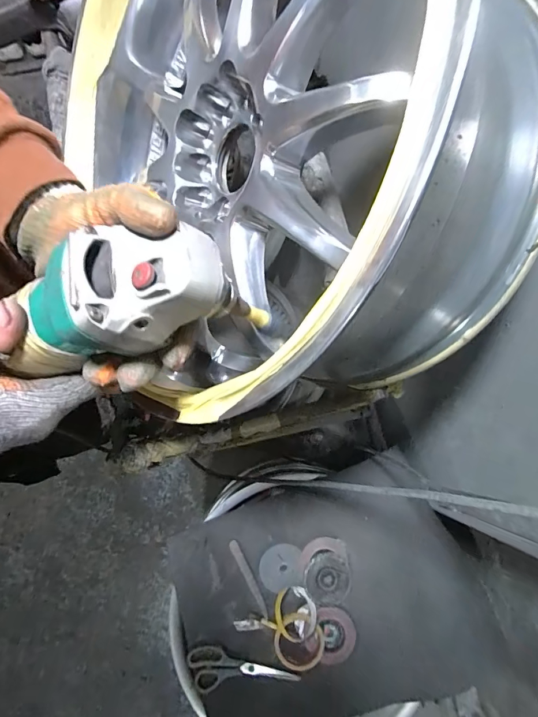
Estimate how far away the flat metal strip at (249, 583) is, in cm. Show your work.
Opposite edges: (231, 540), (268, 617)
Actual size ≈ 15.7 cm
Size in pixels = √((268 − 231)² + (617 − 540)²) = 85 px
Focal length ≈ 380 px
Distance = focal length × actual size / size in pixels = 380 × 15.7 / 85 = 70.2 cm
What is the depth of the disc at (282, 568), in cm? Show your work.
Opposite edges: (277, 544), (277, 593)
Actual size ≈ 9.1 cm
Size in pixels = 593 − 544 = 49 px
Distance = focal length × actual size / size in pixels = 380 × 9.1 / 49 = 70.6 cm
